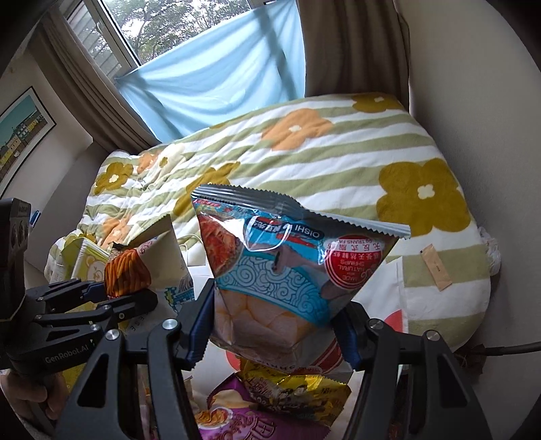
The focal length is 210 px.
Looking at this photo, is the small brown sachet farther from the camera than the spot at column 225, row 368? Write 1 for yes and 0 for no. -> 1
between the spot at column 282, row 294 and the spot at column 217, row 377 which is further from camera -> spot at column 217, row 377
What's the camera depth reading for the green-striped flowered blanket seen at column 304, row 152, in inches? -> 26.0
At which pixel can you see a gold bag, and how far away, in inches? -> column 297, row 389, 5.1 in
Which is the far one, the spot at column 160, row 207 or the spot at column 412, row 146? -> spot at column 160, row 207
